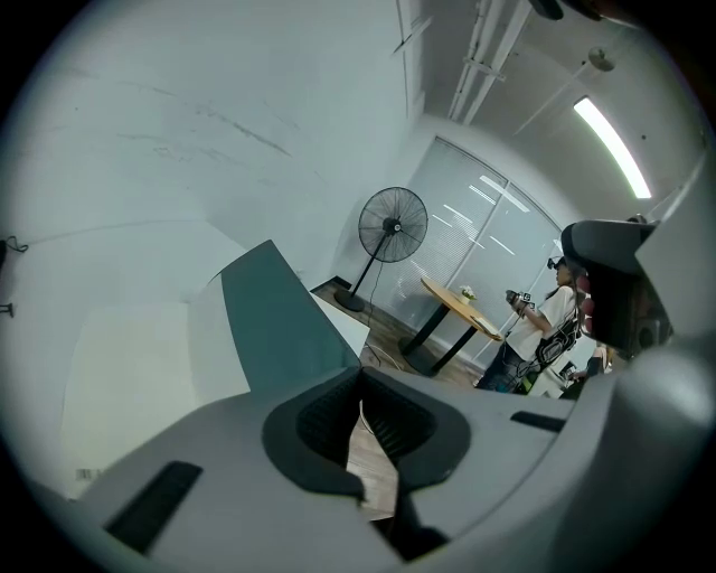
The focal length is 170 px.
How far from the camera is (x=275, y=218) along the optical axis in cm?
73.1

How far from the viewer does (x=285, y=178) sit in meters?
0.633

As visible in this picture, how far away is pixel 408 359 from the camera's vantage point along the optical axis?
5.468ft

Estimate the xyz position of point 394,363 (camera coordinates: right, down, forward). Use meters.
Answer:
(0.339, 0.758, 1.548)

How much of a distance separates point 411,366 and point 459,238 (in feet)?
5.425

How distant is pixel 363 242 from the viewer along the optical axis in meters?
1.827

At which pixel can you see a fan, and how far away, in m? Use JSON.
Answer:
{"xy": [391, 231], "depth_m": 1.739}

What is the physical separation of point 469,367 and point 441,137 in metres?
3.270

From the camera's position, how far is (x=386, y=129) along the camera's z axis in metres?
1.120

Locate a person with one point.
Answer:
(537, 326)

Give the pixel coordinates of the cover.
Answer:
(275, 318)

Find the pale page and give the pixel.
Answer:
(123, 379)

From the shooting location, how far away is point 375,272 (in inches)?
90.72

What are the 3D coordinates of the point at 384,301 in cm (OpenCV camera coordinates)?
(35.3, 23.0, 239.3)

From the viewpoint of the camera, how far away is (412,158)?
1777 millimetres

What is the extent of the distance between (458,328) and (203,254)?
104.80 inches

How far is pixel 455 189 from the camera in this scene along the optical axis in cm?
179.4

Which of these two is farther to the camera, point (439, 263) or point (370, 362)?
point (439, 263)

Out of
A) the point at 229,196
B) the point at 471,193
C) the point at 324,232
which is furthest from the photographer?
the point at 471,193

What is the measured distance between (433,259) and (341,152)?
1.693 m

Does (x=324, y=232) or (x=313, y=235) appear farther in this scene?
(x=324, y=232)
